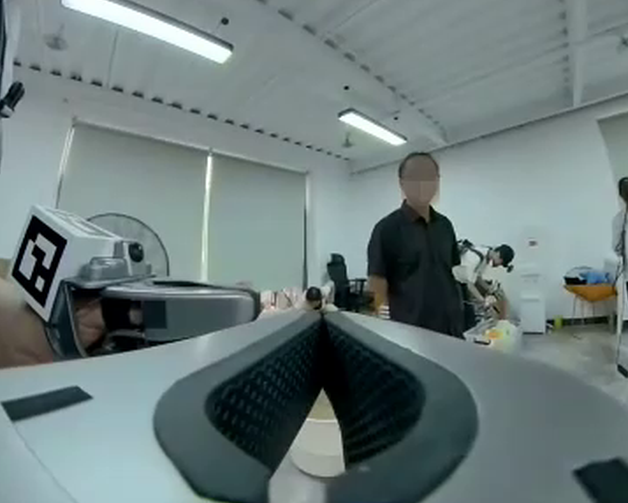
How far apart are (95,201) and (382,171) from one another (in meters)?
4.114

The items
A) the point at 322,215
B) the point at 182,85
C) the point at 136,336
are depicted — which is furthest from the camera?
the point at 322,215

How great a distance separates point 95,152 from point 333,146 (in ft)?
10.629

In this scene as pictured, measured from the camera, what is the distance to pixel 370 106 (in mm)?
2679

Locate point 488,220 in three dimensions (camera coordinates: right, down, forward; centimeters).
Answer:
(231.7, -31.6, 313.6)

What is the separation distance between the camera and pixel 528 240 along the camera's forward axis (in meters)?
2.662

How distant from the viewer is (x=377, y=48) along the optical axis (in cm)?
172.2

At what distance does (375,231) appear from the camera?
1.219m

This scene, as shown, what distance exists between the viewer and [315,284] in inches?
164.20

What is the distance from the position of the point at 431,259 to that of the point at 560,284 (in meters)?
2.815

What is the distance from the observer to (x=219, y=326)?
0.551ft

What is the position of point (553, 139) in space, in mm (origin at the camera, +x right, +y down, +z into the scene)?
(3035, -1231, 2403)

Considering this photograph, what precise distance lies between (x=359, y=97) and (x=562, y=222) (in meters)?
2.884

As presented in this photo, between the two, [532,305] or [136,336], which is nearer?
[136,336]

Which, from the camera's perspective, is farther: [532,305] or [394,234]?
[532,305]

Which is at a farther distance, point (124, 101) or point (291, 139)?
point (291, 139)

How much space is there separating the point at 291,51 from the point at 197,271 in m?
2.664

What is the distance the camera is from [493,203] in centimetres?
306.2

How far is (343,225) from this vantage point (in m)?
4.540

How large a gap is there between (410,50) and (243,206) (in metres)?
2.794

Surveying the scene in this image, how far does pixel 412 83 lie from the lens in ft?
7.235

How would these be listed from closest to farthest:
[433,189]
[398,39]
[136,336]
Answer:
[136,336] → [433,189] → [398,39]

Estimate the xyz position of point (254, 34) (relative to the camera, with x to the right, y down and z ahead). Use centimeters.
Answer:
(-49.5, -162.5, 156.8)
